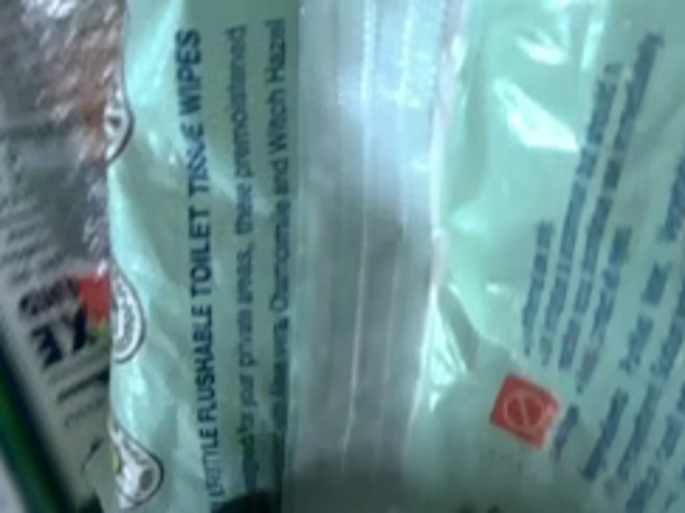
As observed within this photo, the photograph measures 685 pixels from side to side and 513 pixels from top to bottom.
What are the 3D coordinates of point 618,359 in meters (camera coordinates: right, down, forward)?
(0.024, 0.009, 0.076)

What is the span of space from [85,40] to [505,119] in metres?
0.065

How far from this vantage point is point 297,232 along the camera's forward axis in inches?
3.41

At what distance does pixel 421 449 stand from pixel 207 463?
0.070ft

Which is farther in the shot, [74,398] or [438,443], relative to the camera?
[74,398]

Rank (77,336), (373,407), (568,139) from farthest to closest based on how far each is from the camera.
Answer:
(77,336) > (373,407) > (568,139)

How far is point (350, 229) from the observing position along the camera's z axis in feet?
0.280

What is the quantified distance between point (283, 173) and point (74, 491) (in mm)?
84

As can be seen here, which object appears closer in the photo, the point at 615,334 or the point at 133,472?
the point at 615,334

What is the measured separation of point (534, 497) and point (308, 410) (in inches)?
0.92

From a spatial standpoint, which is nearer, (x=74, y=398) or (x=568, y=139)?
(x=568, y=139)

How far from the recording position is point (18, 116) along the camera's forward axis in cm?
13.1

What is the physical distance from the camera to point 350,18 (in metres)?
0.078

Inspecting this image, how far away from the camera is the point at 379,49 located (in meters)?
0.079

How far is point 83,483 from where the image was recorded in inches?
5.88

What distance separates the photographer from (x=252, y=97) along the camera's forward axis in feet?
0.268

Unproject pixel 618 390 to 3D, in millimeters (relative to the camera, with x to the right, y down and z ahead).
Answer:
(24, 12, 77)

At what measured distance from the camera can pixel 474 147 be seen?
7.5cm

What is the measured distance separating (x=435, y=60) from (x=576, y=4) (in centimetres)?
1.5

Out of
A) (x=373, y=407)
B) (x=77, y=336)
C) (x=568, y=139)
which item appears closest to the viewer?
(x=568, y=139)

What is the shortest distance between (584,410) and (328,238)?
2.8cm

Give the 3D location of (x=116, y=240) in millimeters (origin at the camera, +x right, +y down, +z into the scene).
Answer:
(-20, -2, 91)

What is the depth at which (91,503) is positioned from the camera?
150mm
